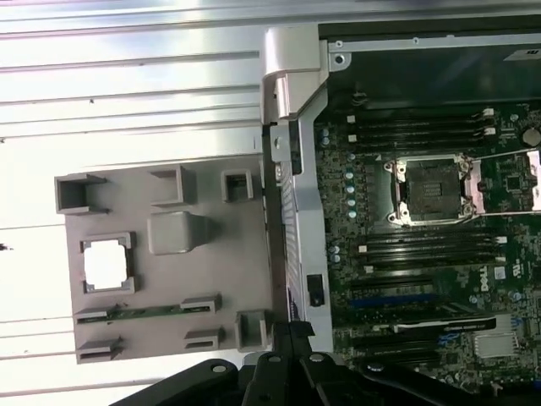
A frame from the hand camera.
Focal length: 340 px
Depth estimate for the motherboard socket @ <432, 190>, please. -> about 360 millimeters
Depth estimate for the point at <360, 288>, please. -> about 354 millimeters
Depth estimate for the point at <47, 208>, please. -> about 372 millimeters
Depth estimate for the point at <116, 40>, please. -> about 381 millimeters
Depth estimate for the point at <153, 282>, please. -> about 364 millimeters
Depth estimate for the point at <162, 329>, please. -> about 362 millimeters
